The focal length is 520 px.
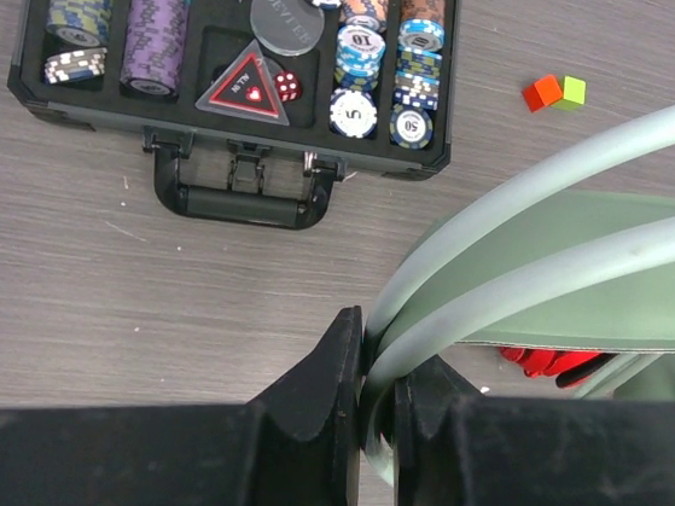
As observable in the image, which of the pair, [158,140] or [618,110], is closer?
[158,140]

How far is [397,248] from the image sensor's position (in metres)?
0.486

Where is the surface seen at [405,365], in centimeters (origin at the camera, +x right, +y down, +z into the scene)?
(1.3, 2.2, 10.0)

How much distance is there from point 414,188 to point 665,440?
0.469m

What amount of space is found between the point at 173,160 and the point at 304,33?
0.144 metres

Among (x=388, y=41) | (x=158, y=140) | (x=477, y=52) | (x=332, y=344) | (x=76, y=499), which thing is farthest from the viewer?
(x=477, y=52)

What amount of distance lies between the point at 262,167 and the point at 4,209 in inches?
7.80

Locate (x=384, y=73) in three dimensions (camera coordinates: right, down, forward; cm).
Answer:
(4.0, -15.1, 43.9)

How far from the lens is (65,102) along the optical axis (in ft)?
1.265

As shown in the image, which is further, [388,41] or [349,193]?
[349,193]

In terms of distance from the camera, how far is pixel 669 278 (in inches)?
3.91

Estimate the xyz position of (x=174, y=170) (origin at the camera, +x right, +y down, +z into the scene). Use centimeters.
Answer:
(-12.4, -6.3, 41.5)

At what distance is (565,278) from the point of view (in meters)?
0.088

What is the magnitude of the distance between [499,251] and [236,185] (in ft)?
1.191

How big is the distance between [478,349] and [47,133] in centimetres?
41.6

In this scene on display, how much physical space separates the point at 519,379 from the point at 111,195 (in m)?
0.406

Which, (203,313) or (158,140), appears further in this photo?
(203,313)

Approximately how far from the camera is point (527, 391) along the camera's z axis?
1.649 ft

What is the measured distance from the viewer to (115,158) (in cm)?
44.1

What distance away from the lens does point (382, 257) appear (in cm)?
48.2

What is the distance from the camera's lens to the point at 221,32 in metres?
0.420

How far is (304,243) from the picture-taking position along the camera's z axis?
468 millimetres

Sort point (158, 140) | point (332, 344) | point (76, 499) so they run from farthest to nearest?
point (158, 140) > point (332, 344) > point (76, 499)
